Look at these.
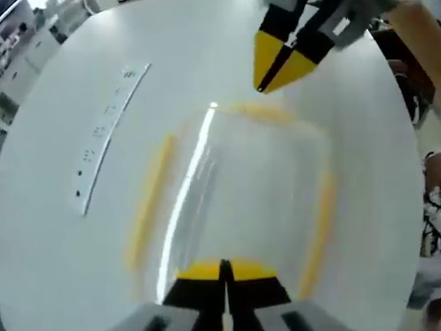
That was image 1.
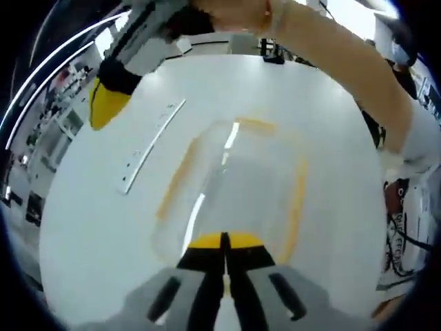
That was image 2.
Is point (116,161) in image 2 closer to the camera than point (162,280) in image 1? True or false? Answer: false
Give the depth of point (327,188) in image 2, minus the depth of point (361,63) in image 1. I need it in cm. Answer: -8.4cm
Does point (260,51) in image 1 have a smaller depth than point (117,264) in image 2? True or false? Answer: true
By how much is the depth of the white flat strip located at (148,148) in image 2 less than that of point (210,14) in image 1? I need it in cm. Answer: 6.5cm
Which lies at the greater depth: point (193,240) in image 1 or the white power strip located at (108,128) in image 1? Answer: the white power strip located at (108,128) in image 1
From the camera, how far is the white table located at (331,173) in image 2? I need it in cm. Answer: around 22.0cm
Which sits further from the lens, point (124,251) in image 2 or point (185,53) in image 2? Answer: point (185,53) in image 2
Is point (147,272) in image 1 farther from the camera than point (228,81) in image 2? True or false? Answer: false
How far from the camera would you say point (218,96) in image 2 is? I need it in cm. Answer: around 36.1cm
